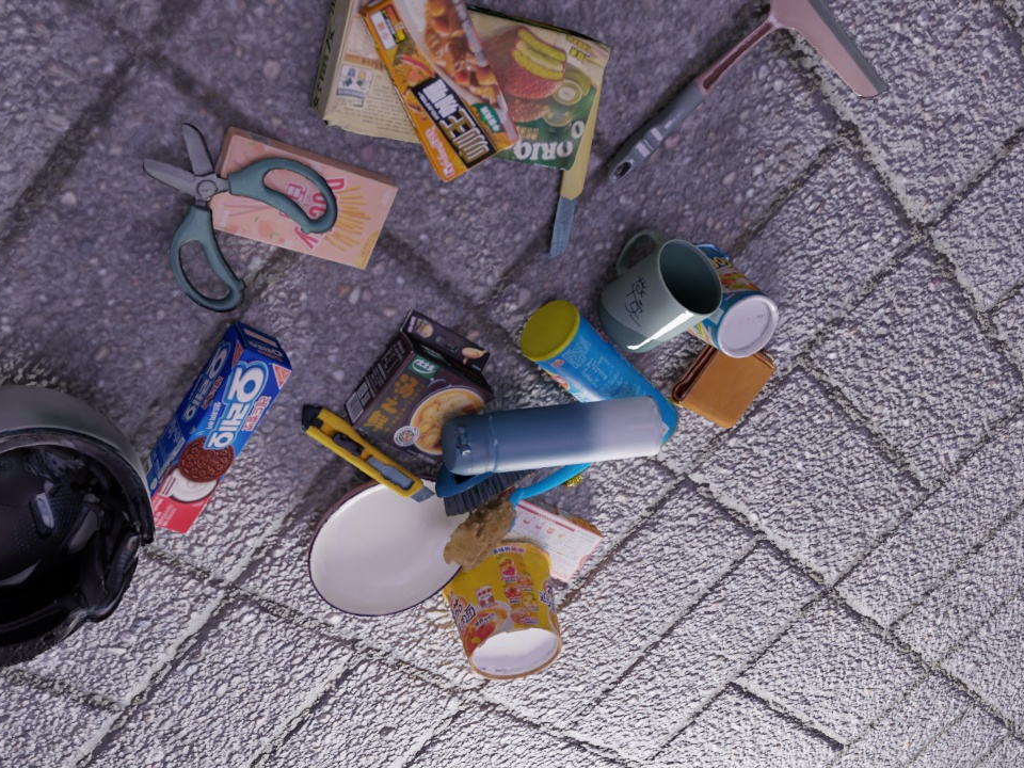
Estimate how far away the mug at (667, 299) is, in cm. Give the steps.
Edges: (598, 296), (722, 296)
Real size parallel to the image plane ≈ 12.6 cm
Size in the image = 722 − 598 = 124 px
Focal length ≈ 980 px
Distance from the camera = focal length × real size ÷ size in the image = 980 × 12.6 ÷ 124 = 99.6 cm
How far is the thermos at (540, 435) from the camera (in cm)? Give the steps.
Edges: (441, 448), (666, 424)
Real size parallel to the image plane ≈ 23.0 cm
Size in the image = √((666 − 441)² + (448 − 424)²) = 226 px
Distance from the camera = focal length × real size ÷ size in the image = 980 × 23.0 ÷ 226 = 99.7 cm
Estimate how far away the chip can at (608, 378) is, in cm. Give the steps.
Edges: (535, 310), (666, 441)
Real size parallel to the image plane ≈ 19.9 cm
Size in the image = √((666 − 535)² + (441 − 310)²) = 185 px
Distance from the camera = focal length × real size ÷ size in the image = 980 × 19.9 ÷ 185 = 105.4 cm
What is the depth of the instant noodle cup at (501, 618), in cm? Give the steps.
Edges: (504, 540), (504, 679)
Real size parallel to the image plane ≈ 16.1 cm
Size in the image = 679 − 540 = 139 px
Distance from the camera = focal length × real size ÷ size in the image = 980 × 16.1 ÷ 139 = 113.5 cm
